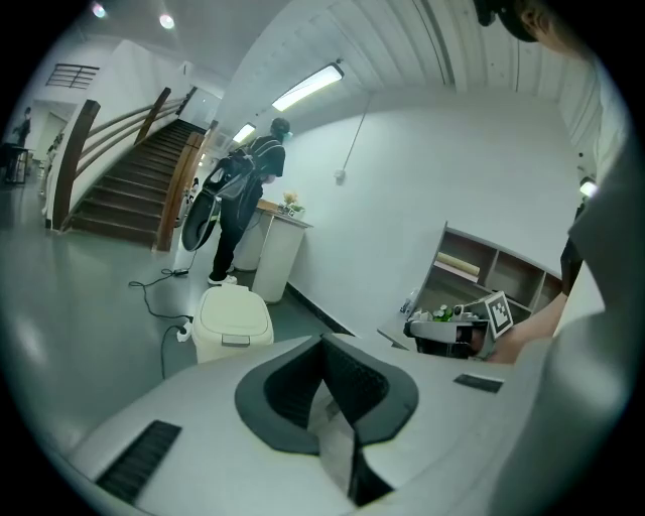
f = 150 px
(1) In this photo, does point 332,198 lie less than 100 inches from the point the shot was taken from?
Solution: Yes.
(2) the depth at point 382,314, in inches?
Solution: Approximately 40.4 inches.
(3) Compute the depth of point 388,218 in camera coordinates. Measure in inches.
Solution: Approximately 42.9 inches.
(4) Can you see whether point 359,279 or point 301,174 is farther from the camera?
Solution: Point 301,174.
(5) I need the actual distance from point 301,174 to point 359,279, not the on-screen one. Measure in inches.
Solution: Approximately 63.2 inches.
(6) Distance of point 445,246 from camera < 20 inches?
Solution: No.
